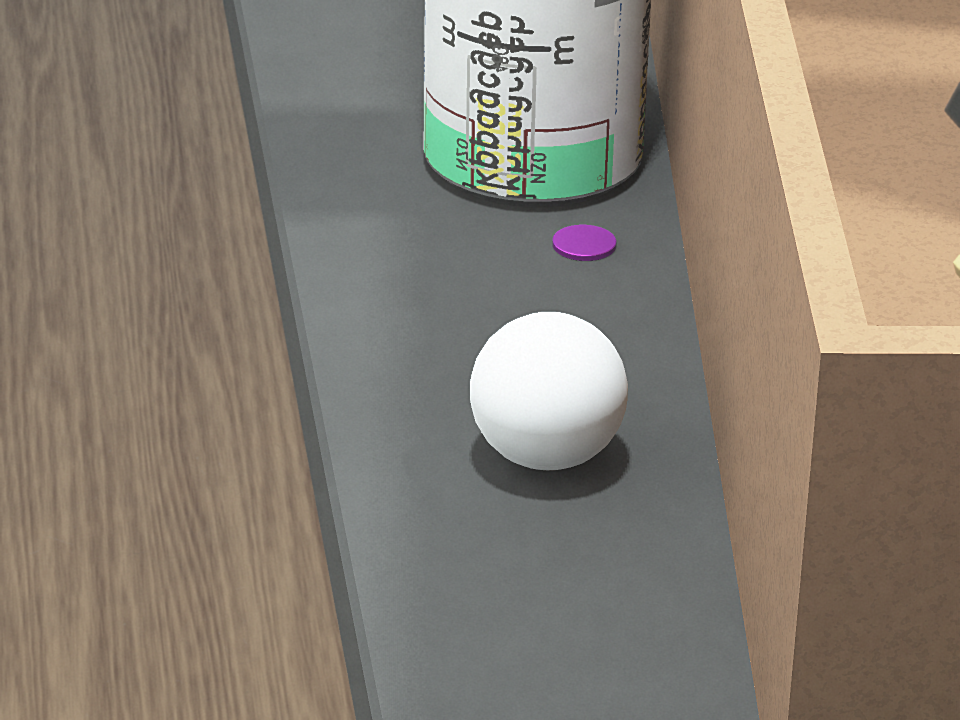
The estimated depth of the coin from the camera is 33.6 inches.
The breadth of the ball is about 1.5 inches.
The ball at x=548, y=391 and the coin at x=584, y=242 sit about 5.1 inches from each other.
